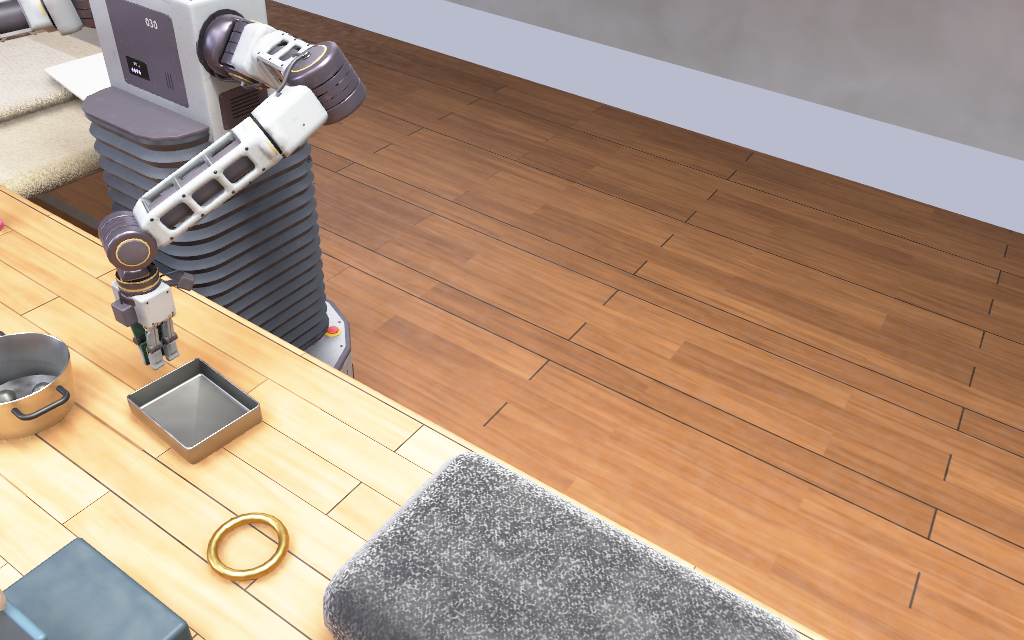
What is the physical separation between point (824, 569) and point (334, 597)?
1.54 m

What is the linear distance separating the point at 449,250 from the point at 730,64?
2689 mm

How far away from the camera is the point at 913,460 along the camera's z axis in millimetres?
2400

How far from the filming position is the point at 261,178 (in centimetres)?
181.9

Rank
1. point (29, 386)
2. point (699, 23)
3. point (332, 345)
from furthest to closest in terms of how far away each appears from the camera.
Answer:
1. point (699, 23)
2. point (332, 345)
3. point (29, 386)

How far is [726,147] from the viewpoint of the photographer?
13.452 feet

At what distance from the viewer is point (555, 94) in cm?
450.7

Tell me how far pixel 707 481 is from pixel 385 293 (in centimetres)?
133.2

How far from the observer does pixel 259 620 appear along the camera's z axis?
1051mm

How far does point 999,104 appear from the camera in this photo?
163.98 inches

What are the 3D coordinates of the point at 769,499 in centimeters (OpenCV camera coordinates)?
(73.9, 51.5, 223.8)

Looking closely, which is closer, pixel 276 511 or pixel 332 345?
pixel 276 511

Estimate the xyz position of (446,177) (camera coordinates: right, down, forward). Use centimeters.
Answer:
(-30.4, -66.2, 362.4)

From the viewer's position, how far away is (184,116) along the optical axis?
5.445 feet

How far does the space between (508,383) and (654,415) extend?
47.9cm

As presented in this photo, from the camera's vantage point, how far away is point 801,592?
2002 mm

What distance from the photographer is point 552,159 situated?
12.623ft

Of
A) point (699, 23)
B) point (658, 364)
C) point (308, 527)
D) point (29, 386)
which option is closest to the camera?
point (308, 527)

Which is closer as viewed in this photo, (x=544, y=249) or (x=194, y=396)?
(x=194, y=396)

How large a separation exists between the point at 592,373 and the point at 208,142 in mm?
1434

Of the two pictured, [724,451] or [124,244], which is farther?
[724,451]

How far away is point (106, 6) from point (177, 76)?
0.715ft

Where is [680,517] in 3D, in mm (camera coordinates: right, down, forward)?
(468, 548, 2165)
